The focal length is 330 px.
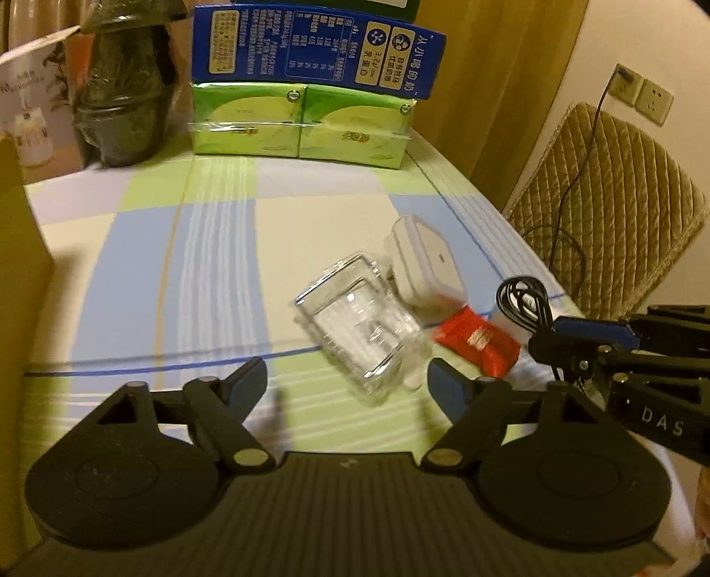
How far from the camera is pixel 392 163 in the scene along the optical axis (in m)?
0.40

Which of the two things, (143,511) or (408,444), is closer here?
(143,511)

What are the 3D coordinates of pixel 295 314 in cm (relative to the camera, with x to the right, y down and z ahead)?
(-3.7, 2.3, 22.9)

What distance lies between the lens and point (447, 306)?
234mm

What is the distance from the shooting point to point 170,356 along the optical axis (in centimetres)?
18.6

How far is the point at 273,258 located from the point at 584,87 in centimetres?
85.7

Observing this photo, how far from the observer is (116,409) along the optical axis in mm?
72

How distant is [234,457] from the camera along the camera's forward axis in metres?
0.06

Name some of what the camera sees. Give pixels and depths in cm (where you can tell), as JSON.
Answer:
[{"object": "white square night light", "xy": [428, 270], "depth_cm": 21.0}, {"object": "blue carton", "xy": [317, 49], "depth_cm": 28.8}, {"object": "back stand green tissue packs", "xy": [301, 124], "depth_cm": 34.8}, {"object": "red packet", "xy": [476, 340], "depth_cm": 21.7}, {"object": "clear plastic case", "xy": [359, 326]}, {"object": "dark wrapped jar", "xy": [119, 102], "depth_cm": 25.2}]

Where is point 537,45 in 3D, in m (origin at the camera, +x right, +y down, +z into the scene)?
(0.439, -0.551, 0.526)

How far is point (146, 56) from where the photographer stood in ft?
0.80

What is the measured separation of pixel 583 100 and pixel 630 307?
51.6cm

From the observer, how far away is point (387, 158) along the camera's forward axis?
392 mm

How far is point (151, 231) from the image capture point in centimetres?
25.6

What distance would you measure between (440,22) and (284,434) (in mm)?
663

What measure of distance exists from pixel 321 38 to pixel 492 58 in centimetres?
47.4

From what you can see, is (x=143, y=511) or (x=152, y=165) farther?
(x=152, y=165)

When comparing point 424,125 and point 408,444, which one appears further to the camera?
point 424,125
